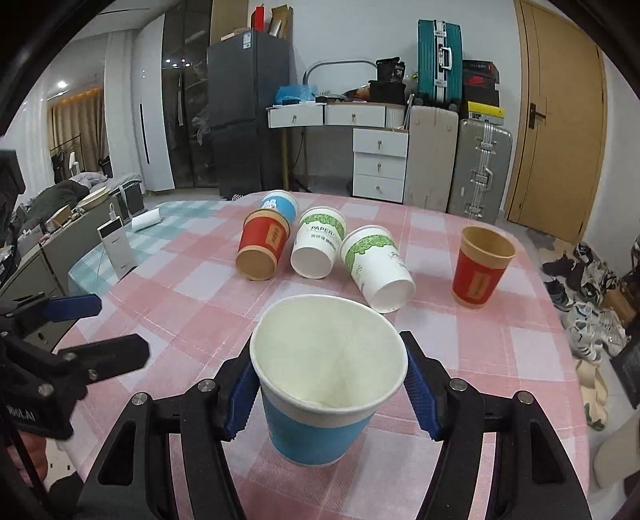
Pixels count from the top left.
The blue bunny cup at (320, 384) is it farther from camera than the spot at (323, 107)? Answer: no
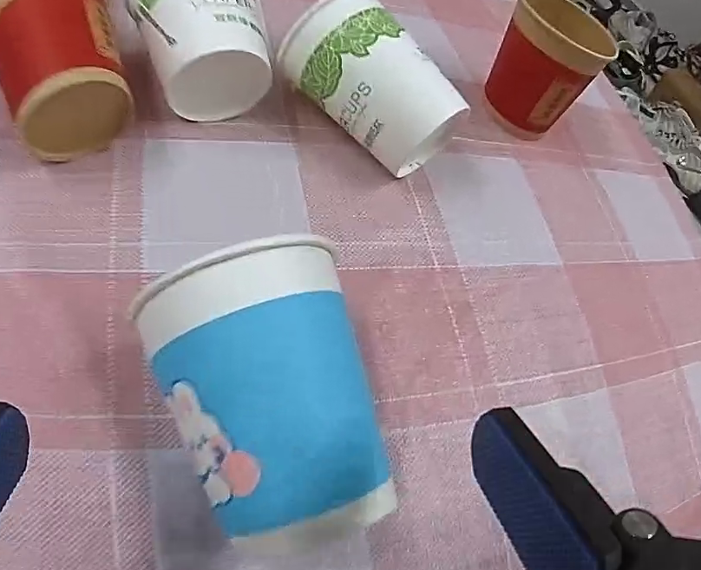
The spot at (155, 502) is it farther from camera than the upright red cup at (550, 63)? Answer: no
